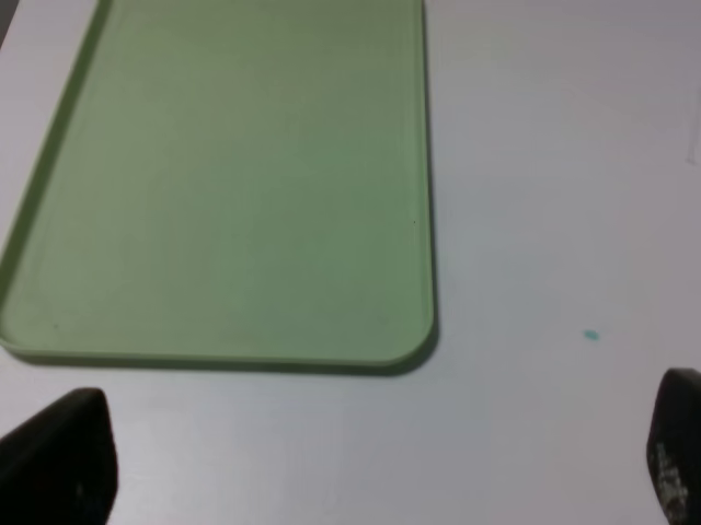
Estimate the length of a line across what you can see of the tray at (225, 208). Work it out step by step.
Real size: about 27.1 cm
Opposite edges: (30, 184), (427, 184)
Size in the image = 427 - 30 = 397 px
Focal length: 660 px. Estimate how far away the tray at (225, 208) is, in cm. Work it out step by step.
Distance from the camera = focal length * real size / size in the image = 660 * 27.1 / 397 = 45.1 cm
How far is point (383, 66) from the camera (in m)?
0.538
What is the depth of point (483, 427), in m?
0.370
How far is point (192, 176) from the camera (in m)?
0.467
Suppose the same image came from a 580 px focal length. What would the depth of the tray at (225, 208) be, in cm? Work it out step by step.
Distance from the camera = focal length * real size / size in the image = 580 * 27.1 / 397 = 39.6 cm
